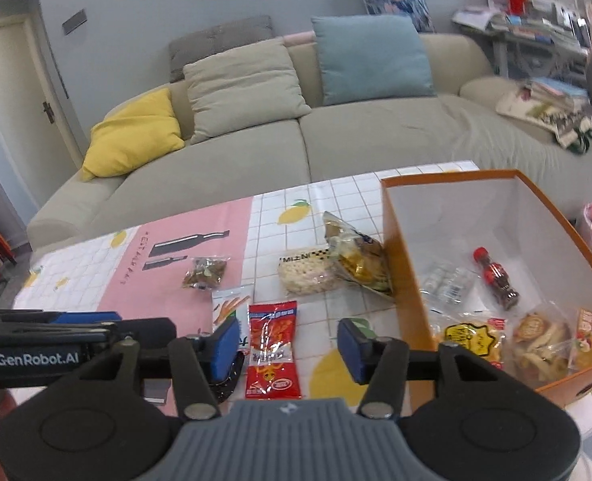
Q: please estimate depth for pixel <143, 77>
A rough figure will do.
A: 122 centimetres
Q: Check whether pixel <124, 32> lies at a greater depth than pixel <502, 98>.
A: Yes
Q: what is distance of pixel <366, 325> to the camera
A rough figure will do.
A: 34 centimetres
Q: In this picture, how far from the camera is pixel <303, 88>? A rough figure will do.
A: 109 centimetres
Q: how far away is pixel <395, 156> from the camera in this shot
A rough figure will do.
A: 66 centimetres
